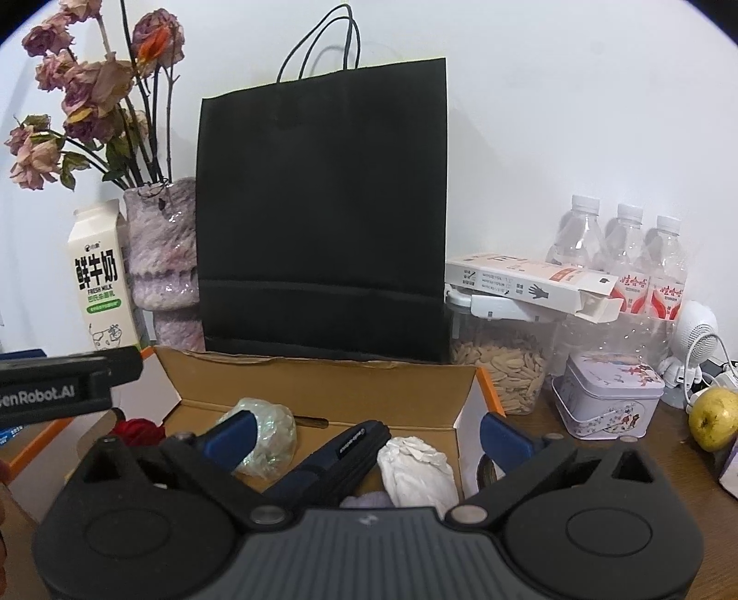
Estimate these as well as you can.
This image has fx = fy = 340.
(1) what is the distance from camera to the surface at (x=261, y=134) minus the distance to the surface at (x=499, y=454)
In inches, please. A rough figure will do. Answer in a sentence.
Solution: The surface at (x=261, y=134) is 6 inches farther back.
(2) Say whether the surface at (x=422, y=243) is located less than 20 inches from the camera that shot this.
Solution: yes
(3) the surface at (x=560, y=477) vs the surface at (x=169, y=245), which is further away
Answer in a sentence.
Solution: It's the surface at (x=169, y=245).
(4) Give an estimate of the distance between the surface at (x=422, y=243) and the surface at (x=499, y=454). In inches, please. A rough figure will do. Tell me briefly.
Solution: About 7 inches, straight-line.
(5) please estimate depth for the surface at (x=91, y=247)
In inches, please. A rough figure will do. Answer in a sentence.
Solution: It's 12 inches away.
(6) What's the camera depth reading for the surface at (x=633, y=391)? In inches, please. A rough figure will do. Tell me briefly.
Solution: 10 inches from the camera.
